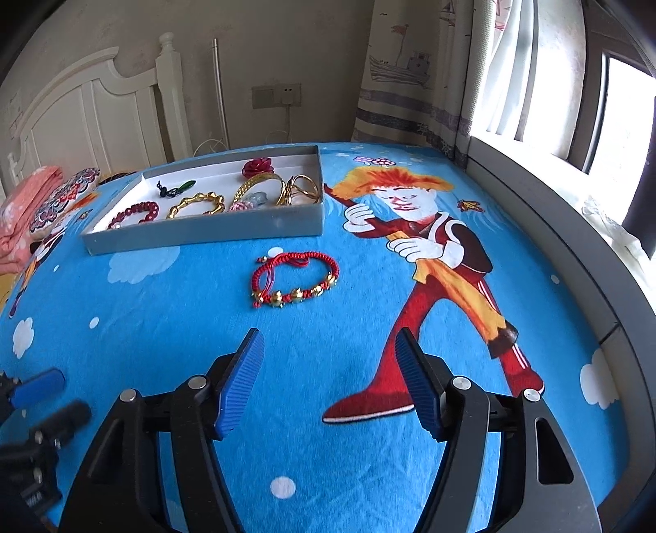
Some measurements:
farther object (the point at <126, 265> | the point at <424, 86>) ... the point at <424, 86>
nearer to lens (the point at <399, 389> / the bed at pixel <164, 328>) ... the point at <399, 389>
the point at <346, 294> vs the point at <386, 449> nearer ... the point at <386, 449>
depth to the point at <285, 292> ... 7.0 in
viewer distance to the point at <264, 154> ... 12.8 in
